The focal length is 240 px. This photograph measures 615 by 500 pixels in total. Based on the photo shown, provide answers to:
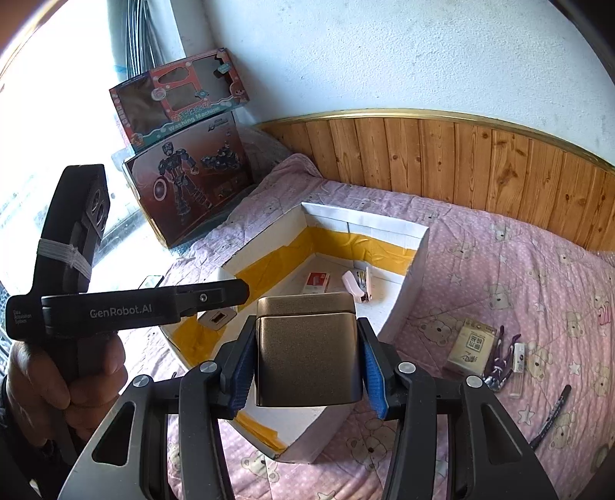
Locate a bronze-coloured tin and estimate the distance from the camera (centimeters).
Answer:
[308, 346], 9.6 centimeters

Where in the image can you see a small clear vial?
[518, 369]

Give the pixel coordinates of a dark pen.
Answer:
(551,416)

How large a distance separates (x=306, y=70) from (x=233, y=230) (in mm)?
527

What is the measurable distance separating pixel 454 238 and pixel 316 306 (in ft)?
1.43

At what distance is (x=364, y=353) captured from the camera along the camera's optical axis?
9.6cm

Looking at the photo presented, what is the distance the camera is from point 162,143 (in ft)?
1.85

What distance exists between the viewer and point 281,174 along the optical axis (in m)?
0.76

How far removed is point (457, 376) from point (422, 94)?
1.824 feet

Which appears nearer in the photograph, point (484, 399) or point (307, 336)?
point (484, 399)

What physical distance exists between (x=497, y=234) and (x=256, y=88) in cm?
87.8

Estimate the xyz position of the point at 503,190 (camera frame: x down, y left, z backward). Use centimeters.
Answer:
(-16.2, -45.4, -38.8)

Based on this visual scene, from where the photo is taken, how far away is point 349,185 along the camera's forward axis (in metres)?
0.69

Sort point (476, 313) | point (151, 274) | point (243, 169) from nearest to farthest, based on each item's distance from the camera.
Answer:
1. point (476, 313)
2. point (151, 274)
3. point (243, 169)

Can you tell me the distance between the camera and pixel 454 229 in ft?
1.44

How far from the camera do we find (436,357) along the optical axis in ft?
0.85

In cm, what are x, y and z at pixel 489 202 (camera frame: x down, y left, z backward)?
(-14.0, -44.0, -43.6)

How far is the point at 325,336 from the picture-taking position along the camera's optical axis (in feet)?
0.32

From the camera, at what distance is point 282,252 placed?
402 millimetres

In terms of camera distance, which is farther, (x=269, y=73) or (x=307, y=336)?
(x=269, y=73)

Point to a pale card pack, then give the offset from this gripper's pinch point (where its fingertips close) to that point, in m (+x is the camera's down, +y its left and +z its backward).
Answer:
(471, 344), offset (0.070, -0.206, -0.103)
